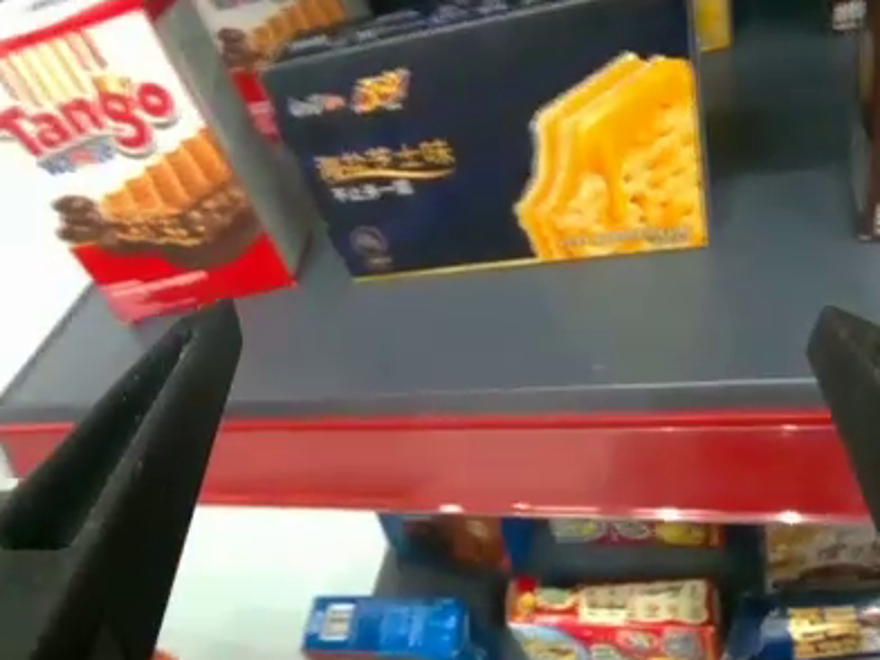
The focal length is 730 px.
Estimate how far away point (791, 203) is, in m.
0.297
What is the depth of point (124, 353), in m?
0.357
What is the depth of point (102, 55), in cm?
28.2
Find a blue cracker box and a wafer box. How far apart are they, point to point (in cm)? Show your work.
Blue cracker box: pixel (393, 649), depth ≈ 56.3 cm
Wafer box: pixel (95, 88), depth ≈ 29.3 cm
Offset across the image ≈ 34.2 cm
Depth offset = 56.3 − 29.3 = 27.0 cm
Straight-line distance = √(offset across the image² + depth offset²) = √(34.2² + 27.0²) = 43.6 cm
